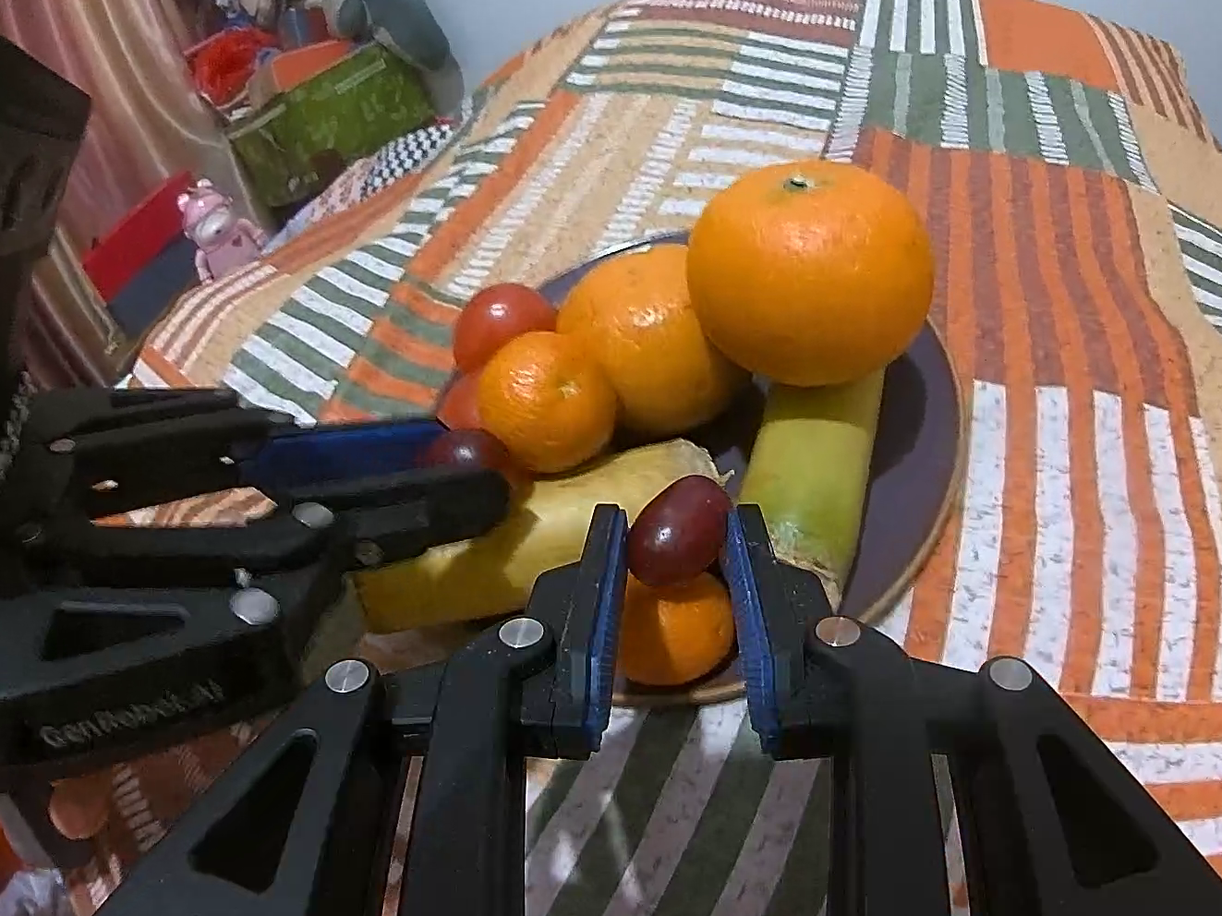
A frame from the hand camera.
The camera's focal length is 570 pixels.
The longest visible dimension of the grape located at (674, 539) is 26 mm.
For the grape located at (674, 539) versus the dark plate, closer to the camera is the grape.
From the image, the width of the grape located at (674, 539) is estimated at 18 mm.
